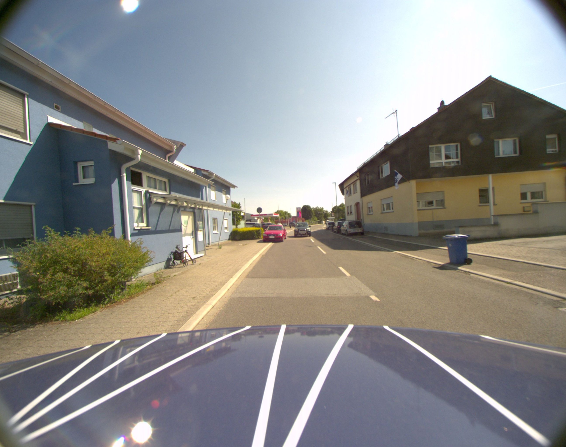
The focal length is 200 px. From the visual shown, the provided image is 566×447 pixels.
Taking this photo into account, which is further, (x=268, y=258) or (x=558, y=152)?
(x=558, y=152)

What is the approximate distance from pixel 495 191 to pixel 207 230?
21.8 meters

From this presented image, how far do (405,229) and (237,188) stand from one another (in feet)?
52.3

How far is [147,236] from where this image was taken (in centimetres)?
666

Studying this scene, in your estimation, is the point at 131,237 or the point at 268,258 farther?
the point at 268,258

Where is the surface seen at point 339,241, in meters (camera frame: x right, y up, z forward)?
(4.67, -1.28, 16.66)

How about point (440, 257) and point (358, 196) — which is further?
point (358, 196)

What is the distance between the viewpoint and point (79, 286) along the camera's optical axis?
12.1 ft

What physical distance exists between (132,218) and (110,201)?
0.97 meters

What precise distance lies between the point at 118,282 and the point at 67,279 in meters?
0.78

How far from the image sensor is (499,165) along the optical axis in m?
13.9

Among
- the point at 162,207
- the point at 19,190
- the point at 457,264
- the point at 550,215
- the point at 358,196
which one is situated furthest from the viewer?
the point at 358,196

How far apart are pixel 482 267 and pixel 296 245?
9.84m

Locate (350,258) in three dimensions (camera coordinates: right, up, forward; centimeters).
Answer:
(301, -148, 907)

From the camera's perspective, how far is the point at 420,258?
829 centimetres

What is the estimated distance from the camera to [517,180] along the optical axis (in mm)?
14509

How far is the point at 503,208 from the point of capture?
14.7 metres

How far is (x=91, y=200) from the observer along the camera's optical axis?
5404 mm

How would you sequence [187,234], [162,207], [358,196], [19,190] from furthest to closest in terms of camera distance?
[358,196] > [187,234] > [162,207] > [19,190]

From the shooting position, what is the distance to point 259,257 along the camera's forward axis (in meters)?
9.97

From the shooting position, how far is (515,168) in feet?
45.2

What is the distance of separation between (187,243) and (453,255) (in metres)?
10.3

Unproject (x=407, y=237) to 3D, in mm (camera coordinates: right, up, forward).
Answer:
(9367, -883, 15125)
